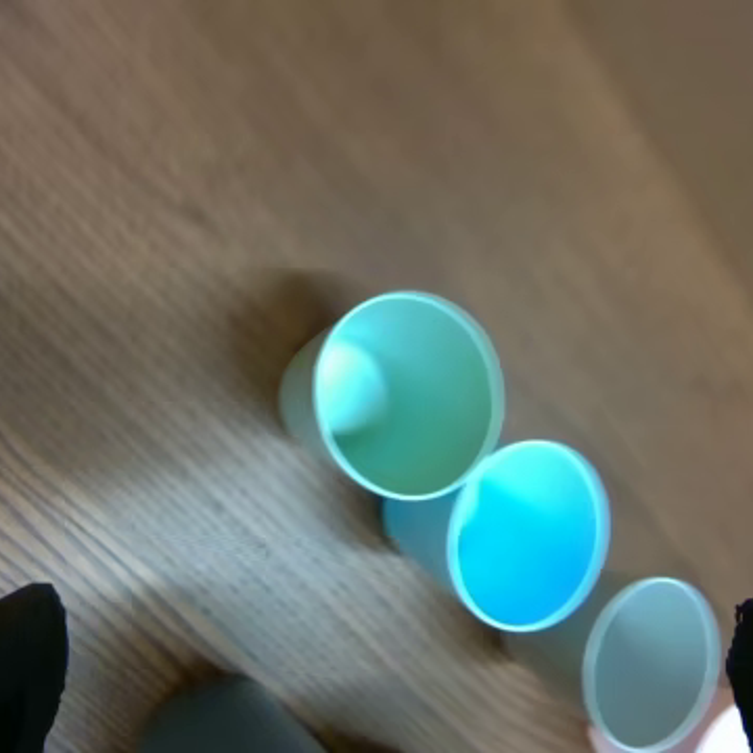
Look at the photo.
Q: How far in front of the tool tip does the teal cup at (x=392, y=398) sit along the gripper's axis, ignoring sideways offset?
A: About 21.3 cm along the axis.
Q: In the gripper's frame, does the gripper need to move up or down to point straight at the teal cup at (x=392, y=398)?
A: It's down.
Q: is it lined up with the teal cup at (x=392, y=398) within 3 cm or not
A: Nope.
